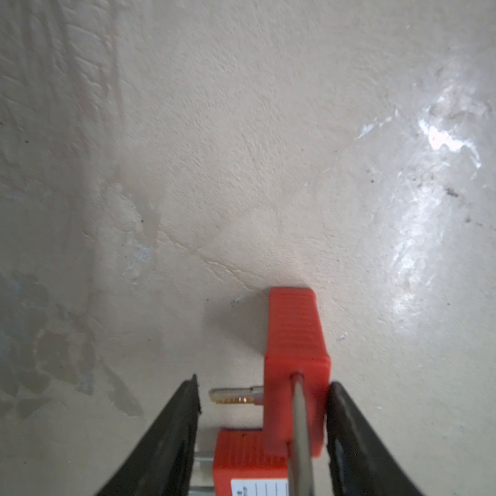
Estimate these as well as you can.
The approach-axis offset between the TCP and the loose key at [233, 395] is 0.035 meters.
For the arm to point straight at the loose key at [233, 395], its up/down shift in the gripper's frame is 0.047 meters down.
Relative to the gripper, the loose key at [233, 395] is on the left.
